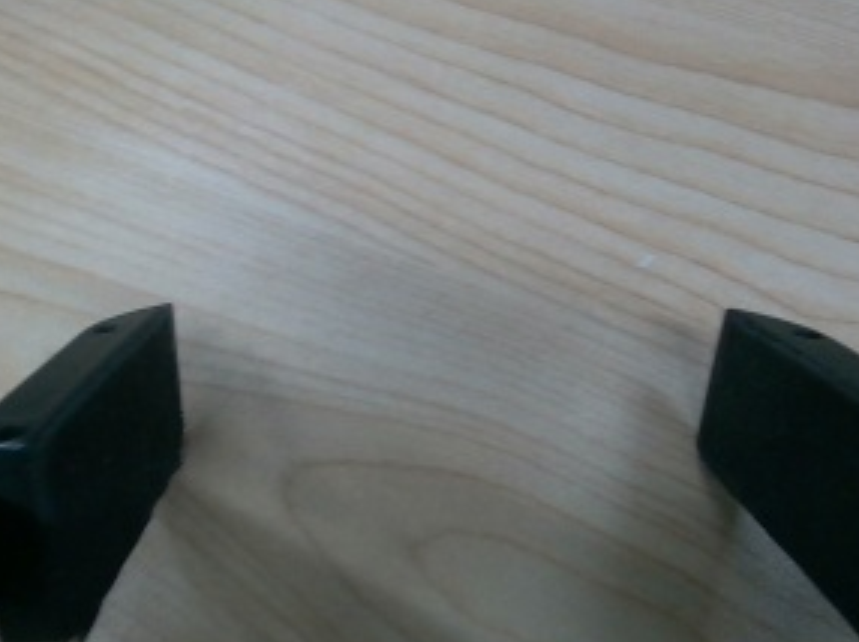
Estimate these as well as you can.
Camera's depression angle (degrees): 66°
